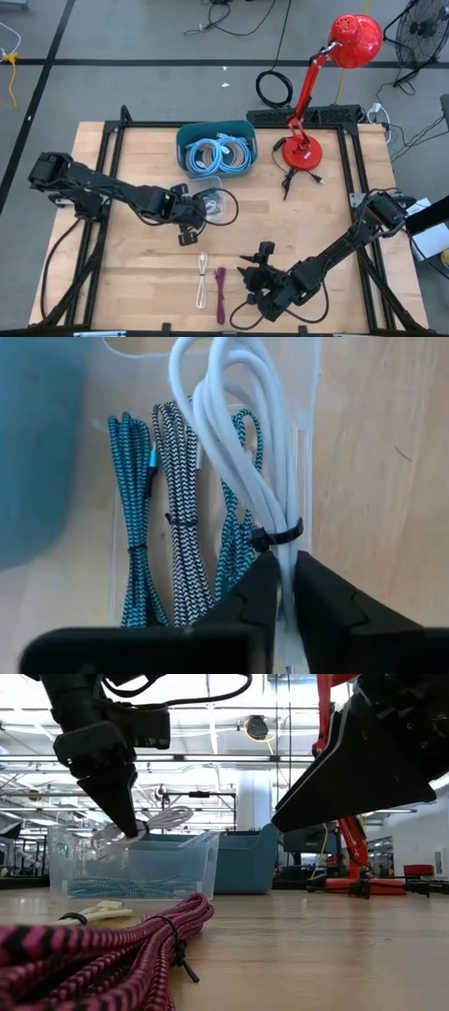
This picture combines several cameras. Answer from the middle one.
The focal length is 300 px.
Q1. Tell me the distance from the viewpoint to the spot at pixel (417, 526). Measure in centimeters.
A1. That's 16.4 centimeters.

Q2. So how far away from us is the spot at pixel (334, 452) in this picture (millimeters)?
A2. Roughly 180 millimeters from the viewpoint.

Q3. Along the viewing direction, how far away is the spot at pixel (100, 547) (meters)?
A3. It's roughly 0.215 meters from the lens.

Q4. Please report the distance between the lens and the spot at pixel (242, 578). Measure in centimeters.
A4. Approximately 8.2 centimeters.

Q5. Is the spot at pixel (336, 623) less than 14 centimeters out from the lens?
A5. yep

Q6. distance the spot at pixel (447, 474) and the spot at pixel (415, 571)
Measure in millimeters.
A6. It's about 59 millimeters.

